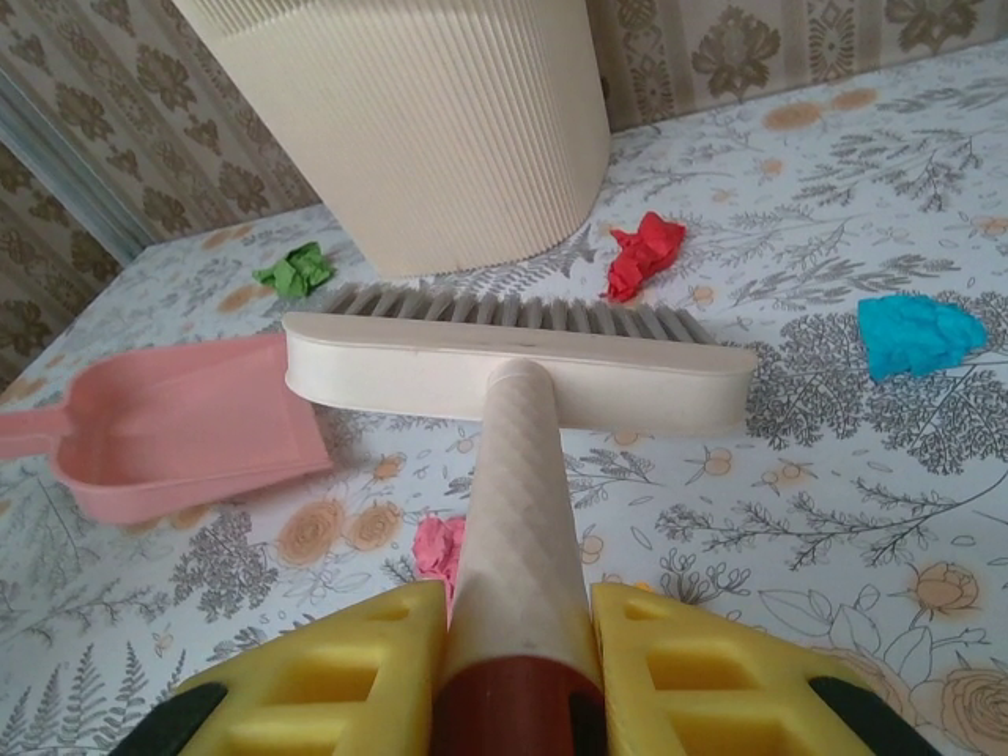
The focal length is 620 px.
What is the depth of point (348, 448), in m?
0.38
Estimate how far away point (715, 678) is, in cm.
7.5
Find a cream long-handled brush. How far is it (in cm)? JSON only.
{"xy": [537, 369], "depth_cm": 17.9}
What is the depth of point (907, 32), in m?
0.46
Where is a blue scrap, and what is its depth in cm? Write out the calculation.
Location: (915, 334)
Edges: (917, 296), (929, 372)
Apparent size = sqrt((929 - 917)^2 + (372 - 296)^2) = 77 px
Physical size ≈ 3.4 cm
Depth = focal length * physical size / apparent size = 620 * 3.4 / 77 = 27.4 cm
